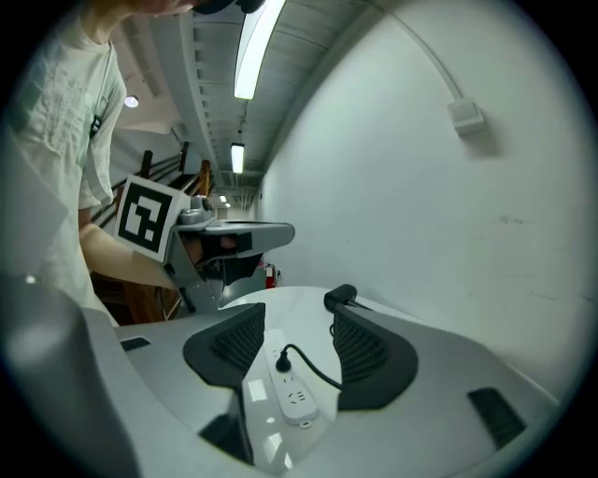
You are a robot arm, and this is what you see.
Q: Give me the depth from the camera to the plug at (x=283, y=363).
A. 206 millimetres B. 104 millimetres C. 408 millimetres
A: A
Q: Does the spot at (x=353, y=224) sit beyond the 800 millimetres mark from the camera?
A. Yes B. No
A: B
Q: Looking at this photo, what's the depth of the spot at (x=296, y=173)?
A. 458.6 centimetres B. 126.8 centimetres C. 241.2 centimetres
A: B
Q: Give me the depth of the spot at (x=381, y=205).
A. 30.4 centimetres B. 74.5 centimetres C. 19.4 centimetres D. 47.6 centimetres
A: D
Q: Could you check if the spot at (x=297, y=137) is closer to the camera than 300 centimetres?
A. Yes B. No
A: A
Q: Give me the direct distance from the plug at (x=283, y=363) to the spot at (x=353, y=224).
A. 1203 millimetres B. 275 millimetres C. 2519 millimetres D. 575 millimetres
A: D
